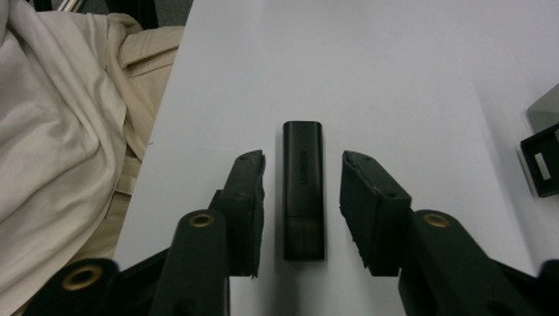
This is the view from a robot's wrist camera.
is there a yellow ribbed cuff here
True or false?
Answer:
False
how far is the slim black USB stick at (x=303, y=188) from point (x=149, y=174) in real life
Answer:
Measured point to point, point (x=149, y=174) and the slim black USB stick at (x=303, y=188) are 7 cm apart.
